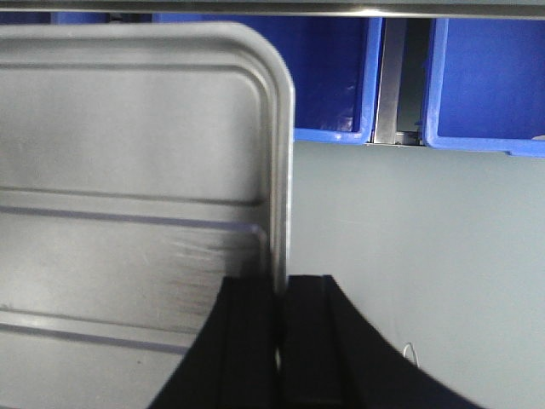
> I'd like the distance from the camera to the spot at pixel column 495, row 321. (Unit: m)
0.928
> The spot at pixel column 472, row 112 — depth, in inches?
33.3
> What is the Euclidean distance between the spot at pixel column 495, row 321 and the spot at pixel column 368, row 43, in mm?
670
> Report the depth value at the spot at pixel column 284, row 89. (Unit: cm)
11.9
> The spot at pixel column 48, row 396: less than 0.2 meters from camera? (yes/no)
yes
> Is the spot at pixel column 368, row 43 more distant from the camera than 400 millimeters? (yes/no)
yes
